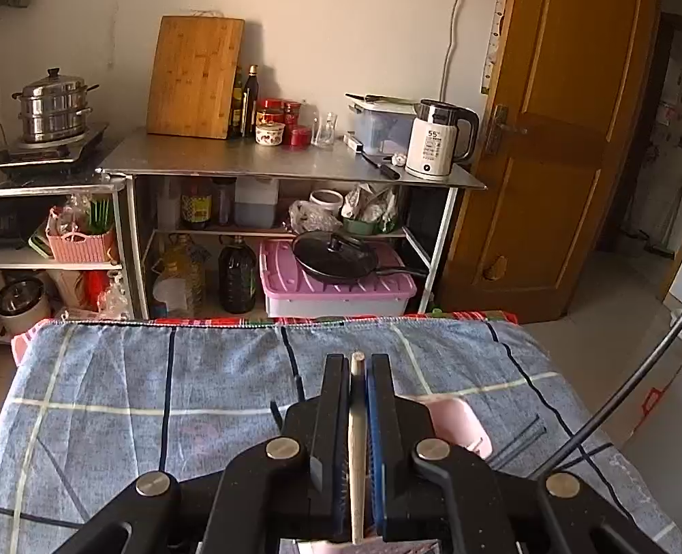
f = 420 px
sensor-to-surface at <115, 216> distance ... 1.09 m
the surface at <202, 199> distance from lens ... 1.45 m
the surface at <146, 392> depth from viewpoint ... 0.46 m
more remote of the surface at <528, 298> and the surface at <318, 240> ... the surface at <528, 298>
